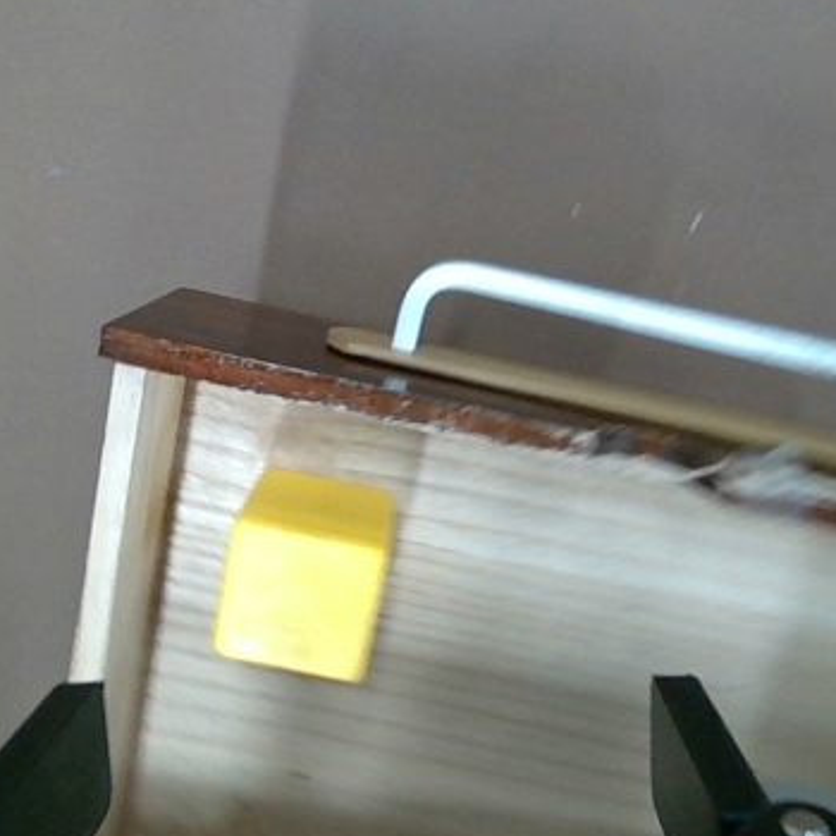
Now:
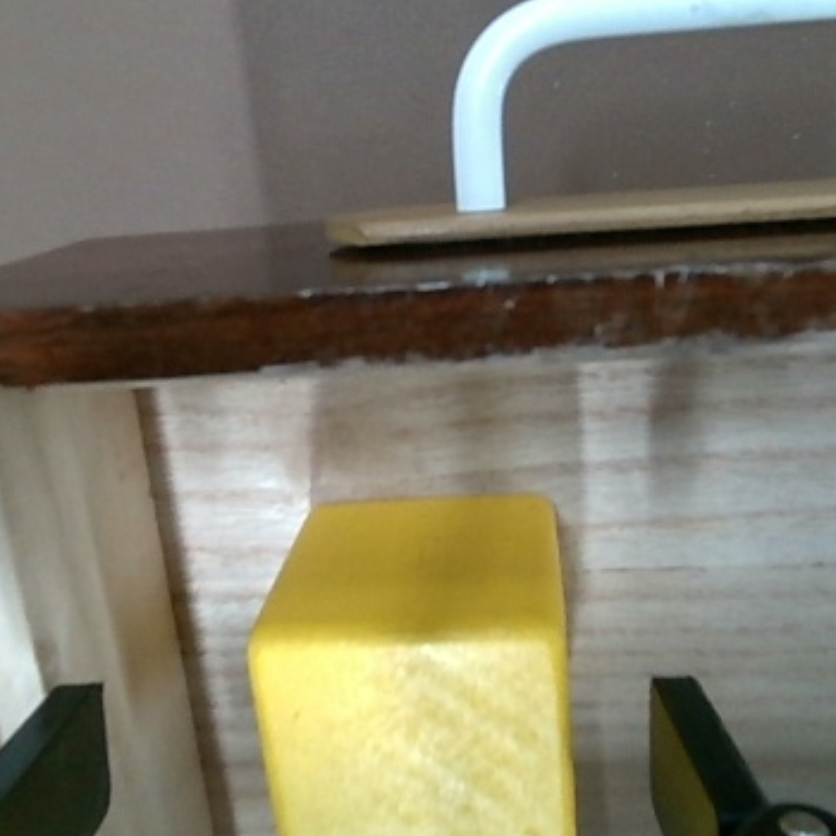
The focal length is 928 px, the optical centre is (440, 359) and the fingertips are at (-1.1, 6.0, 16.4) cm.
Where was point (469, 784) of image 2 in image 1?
[321, 618]
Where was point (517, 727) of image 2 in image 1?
[354, 594]
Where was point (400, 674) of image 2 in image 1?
[306, 555]
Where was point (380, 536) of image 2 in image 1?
[302, 491]
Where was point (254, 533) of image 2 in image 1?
[227, 473]
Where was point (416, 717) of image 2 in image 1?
[306, 579]
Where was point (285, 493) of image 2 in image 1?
[252, 455]
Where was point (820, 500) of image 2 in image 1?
[532, 532]
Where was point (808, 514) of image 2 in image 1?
[525, 538]
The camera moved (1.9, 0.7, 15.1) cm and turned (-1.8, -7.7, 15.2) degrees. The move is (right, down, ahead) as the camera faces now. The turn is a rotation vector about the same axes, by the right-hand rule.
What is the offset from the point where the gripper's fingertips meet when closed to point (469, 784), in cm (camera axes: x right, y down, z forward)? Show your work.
Same point in image 1: (321, 618)
Lens distortion: small
Without the rotation = (321, 618) rotated by (1.8, 7.7, -15.2) degrees = (513, 592)
Parallax in y = 592 - 784 = -192 px
Pixels from centre = 592 - 359 = 233 px
Depth = (focal length × move down - pixels from centre × move ahead) / parallax = (928 × 0.7 - 233 × 15.1) / (-192) = (649.6 - 3518.3) / (-192) = -2868.7 / (-192) = 14.9 cm
Right of the camera = (x - centre x) × depth / focal length = (469 - 440) × 14.9 / 928 = 0.5 cm
Down from the camera = (y - centre y) × depth / focal length = (784 - 359) × 14.9 / 928 = 6.8 cm
From the fingertips = (right, down, depth) - fingertips = (0.5, 6.8, 14.9) - (-1.1, 6.0, 16.4) = (1.6, 0.8, -1.5) cm
Would closing now pinch that exact spot? yes
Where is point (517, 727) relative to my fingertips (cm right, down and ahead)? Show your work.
Same point in image 1: (354, 594)
Lens distortion: small
Without the rotation = (354, 594) rotated by (1.8, 7.7, -15.2) degrees = (538, 562)
Parallax in y = 562 - 727 = -165 px
Pixels from centre = 562 - 359 = 203 px
Depth = (focal length × move down - pixels from centre × move ahead) / parallax = (928 × 0.7 - 203 × 15.1) / (-165) = (649.6 - 3065.3) / (-165) = -2415.7 / (-165) = 14.6 cm
Right of the camera = (x - centre x) × depth / focal length = (517 - 440) × 14.6 / 928 = 1.2 cm
Down from the camera = (y - centre y) × depth / focal length = (727 - 359) × 14.6 / 928 = 5.8 cm
From the fingertips = (right, down, depth) - fingertips = (1.2, 5.8, 14.6) - (-1.1, 6.0, 16.4) = (2.3, -0.2, -1.8) cm
Would closing now pinch that exact spot? maybe
